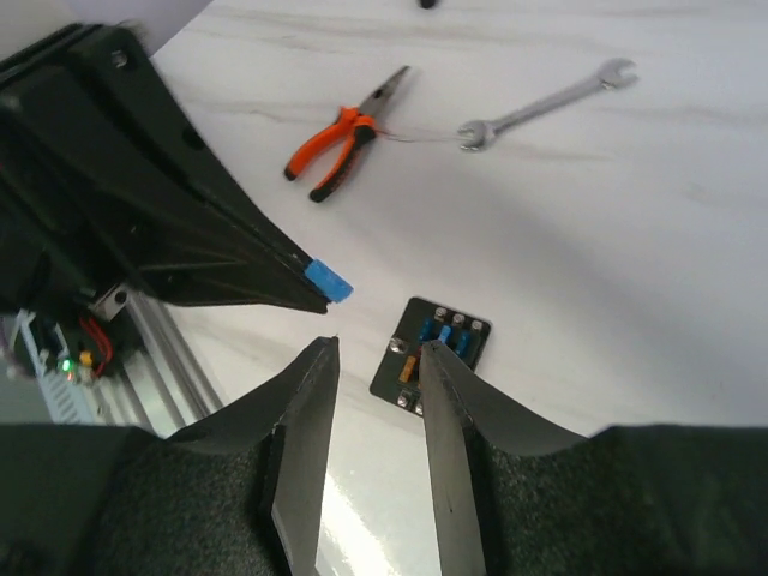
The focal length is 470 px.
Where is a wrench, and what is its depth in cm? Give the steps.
Position in the image: (478, 132)
Endpoints: (463, 141), (620, 72)
Size in the image = √((620 - 463)² + (141 - 72)²) = 171 px
Real size ≈ 14.6 cm
Depth = focal length · real size / size in the image = 470 · 14.6 / 171 = 40.1 cm
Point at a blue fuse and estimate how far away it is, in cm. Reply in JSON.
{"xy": [465, 339], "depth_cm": 34.4}
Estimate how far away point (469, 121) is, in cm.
43.7
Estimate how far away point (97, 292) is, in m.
0.194
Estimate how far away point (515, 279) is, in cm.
37.2
